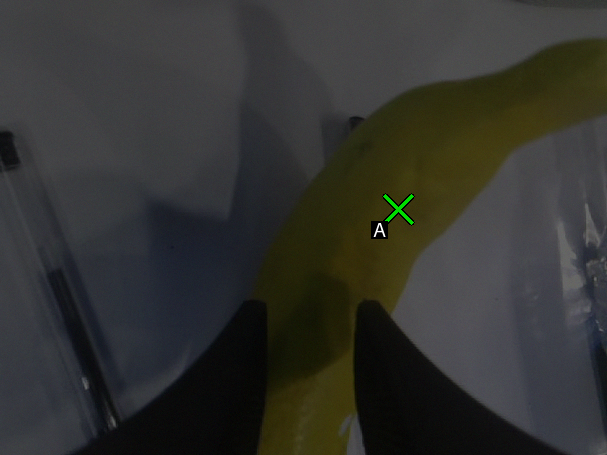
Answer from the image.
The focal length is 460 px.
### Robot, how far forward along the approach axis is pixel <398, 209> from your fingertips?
0.6 centimeters

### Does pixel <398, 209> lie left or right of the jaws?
right

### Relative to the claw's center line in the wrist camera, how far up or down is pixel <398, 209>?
up by 3.3 centimeters

